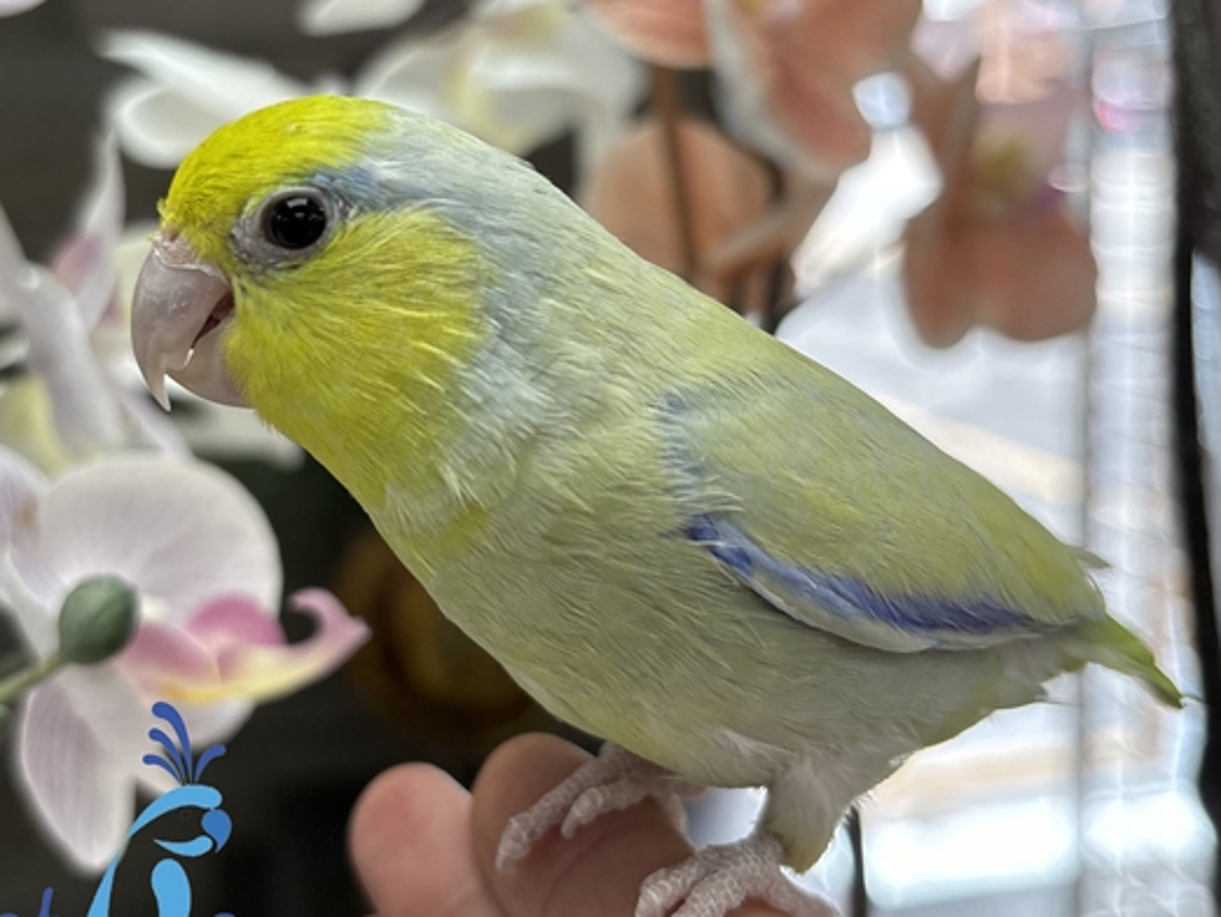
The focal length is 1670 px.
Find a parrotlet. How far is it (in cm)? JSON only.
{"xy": [616, 490], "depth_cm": 15.4}
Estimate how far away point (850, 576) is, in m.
0.16
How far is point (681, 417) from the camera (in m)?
0.16
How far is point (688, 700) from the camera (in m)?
0.16
